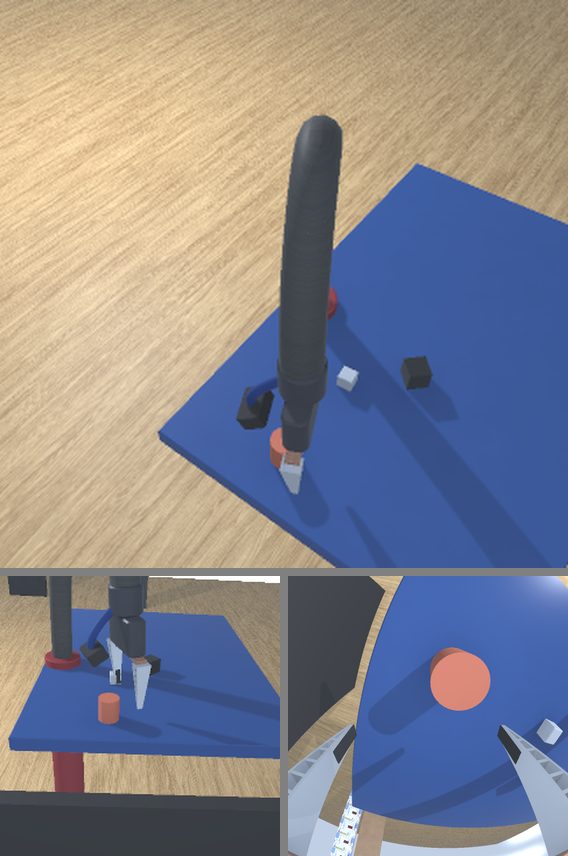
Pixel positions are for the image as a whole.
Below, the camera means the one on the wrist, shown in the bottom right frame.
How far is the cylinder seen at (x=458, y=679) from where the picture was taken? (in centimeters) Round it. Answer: Approx. 9 cm
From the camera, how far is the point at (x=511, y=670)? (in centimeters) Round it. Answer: Approx. 13 cm
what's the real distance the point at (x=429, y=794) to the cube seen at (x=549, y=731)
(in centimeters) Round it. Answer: Approx. 22 cm
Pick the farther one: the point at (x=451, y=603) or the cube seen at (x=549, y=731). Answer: The cube seen at (x=549, y=731)
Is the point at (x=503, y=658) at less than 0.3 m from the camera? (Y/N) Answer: Y
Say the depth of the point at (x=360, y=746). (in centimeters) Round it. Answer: Approx. 19 cm
